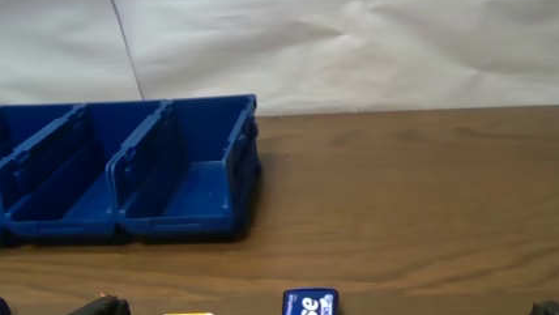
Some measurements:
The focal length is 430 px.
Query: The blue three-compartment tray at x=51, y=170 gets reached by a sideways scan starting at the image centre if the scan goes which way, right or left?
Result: left
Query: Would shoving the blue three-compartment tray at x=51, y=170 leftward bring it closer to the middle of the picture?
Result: no
